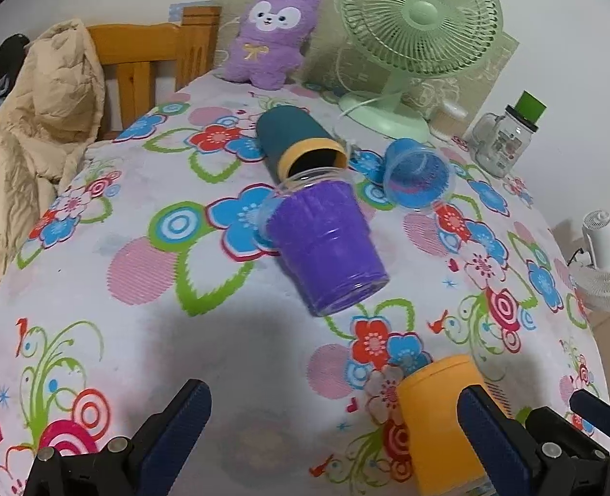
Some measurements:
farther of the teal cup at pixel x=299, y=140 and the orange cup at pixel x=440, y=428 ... The teal cup
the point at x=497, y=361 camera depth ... 21 centimeters
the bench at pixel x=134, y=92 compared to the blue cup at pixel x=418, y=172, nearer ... The blue cup
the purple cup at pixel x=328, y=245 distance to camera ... 18 centimeters
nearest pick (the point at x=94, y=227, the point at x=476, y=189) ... The point at x=94, y=227
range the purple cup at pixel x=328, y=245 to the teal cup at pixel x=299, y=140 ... 13 centimeters
